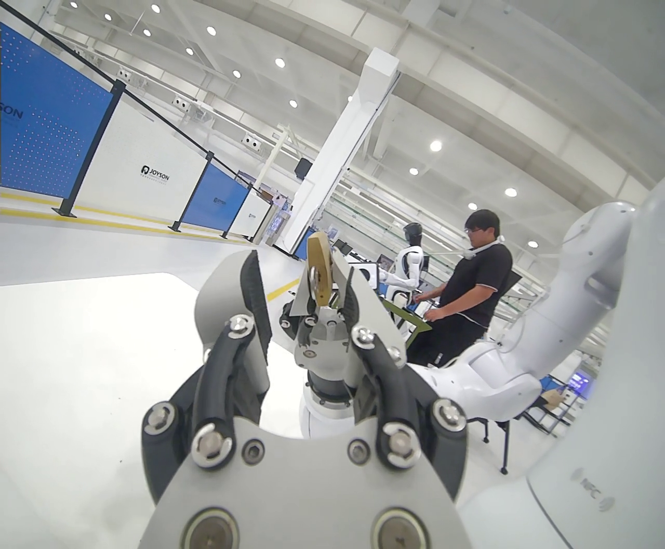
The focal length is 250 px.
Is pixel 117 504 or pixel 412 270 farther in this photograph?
pixel 412 270

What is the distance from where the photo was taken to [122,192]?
7.765ft

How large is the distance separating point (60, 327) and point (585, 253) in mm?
778

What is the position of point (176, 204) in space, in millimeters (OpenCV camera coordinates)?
(-1792, -952, 3174)

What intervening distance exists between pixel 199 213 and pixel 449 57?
414.6 centimetres

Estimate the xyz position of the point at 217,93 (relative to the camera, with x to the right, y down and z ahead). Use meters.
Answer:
(-2.412, -4.538, 5.933)

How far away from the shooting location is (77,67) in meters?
1.463

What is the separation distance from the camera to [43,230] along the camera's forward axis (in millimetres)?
1509

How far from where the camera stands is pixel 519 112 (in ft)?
10.567

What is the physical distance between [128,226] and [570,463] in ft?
10.236

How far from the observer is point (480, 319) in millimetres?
1713

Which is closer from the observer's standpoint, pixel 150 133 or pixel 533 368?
pixel 533 368

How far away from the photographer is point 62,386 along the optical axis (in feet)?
0.886

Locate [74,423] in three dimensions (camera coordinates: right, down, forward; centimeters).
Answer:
(-25.8, 15.7, 24.4)

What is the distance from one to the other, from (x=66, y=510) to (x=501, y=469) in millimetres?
3273

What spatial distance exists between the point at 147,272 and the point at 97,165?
1070 millimetres

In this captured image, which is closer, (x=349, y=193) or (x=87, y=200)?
(x=87, y=200)

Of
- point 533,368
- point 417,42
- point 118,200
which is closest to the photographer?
point 533,368

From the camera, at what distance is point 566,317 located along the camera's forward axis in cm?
35.3

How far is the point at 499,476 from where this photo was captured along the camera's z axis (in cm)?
206.6

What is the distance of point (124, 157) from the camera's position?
218.6cm

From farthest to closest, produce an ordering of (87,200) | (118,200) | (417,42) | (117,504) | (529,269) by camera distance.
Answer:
(529,269), (417,42), (118,200), (87,200), (117,504)

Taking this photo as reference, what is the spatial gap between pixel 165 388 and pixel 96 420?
0.098 m
